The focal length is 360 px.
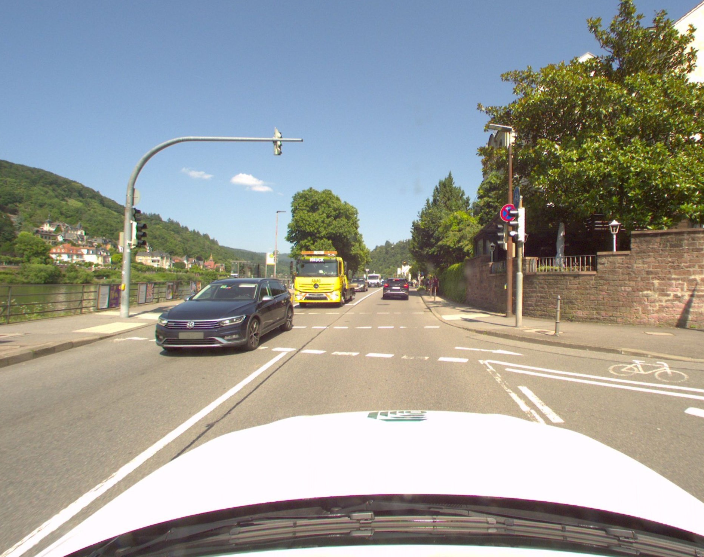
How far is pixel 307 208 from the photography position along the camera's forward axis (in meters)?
63.1

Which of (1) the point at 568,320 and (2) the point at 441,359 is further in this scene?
(1) the point at 568,320

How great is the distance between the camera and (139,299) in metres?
17.4

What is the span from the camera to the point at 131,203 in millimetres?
13368

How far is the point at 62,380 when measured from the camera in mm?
6015

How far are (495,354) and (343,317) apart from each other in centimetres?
819

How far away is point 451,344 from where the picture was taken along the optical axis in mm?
7625

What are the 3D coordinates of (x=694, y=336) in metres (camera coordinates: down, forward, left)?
(1.24, 7.04, -7.37)

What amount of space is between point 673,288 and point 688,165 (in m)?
4.10

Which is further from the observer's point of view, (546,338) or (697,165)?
(697,165)

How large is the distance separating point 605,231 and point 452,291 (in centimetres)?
1069

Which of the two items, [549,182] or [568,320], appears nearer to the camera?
[568,320]

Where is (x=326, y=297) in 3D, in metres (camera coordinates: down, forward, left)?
(0.90, 18.31, 1.18)

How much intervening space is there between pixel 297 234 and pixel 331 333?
5562cm

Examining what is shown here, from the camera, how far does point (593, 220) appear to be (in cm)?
1529

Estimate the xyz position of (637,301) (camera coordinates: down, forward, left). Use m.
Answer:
(0.62, 8.86, -7.61)

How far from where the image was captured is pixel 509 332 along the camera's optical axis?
26.7 feet

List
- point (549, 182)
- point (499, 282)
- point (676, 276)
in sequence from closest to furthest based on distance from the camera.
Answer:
point (676, 276) → point (549, 182) → point (499, 282)

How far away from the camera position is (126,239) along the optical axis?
13273 millimetres

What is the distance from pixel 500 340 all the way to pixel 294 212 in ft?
197

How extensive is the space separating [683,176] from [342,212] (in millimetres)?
55601

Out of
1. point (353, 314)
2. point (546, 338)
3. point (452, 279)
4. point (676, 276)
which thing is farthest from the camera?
point (452, 279)

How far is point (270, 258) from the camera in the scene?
111ft
